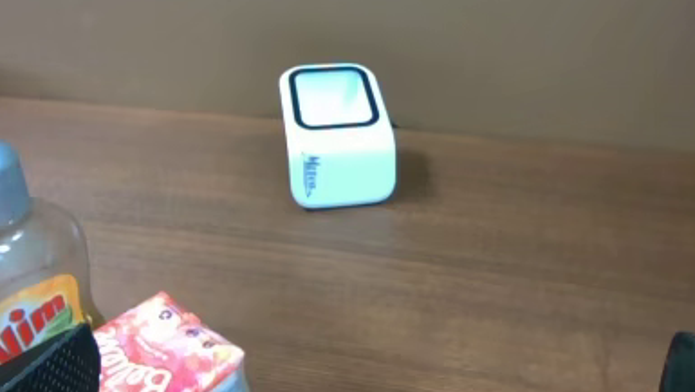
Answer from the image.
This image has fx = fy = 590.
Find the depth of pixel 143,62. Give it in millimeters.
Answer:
670 mm
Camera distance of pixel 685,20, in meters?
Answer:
0.511 m
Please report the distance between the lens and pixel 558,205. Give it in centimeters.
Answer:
49.1 cm
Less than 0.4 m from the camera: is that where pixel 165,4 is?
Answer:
no
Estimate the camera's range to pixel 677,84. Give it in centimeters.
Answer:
54.1 cm
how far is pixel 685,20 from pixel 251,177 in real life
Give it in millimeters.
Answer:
426 mm
